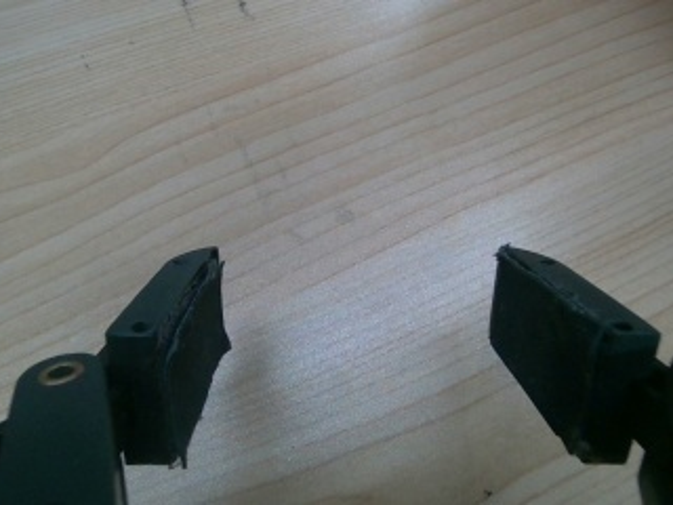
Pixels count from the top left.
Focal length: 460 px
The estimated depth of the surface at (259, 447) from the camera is 4 inches.
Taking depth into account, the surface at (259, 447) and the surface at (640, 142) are 6 inches apart.
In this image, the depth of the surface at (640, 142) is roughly 6 inches.
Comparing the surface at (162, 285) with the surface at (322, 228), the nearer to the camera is the surface at (162, 285).
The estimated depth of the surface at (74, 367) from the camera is 3 inches.
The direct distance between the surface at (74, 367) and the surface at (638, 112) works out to 7 inches.
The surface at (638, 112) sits 6 inches from the camera.
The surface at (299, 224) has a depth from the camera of 5 inches.
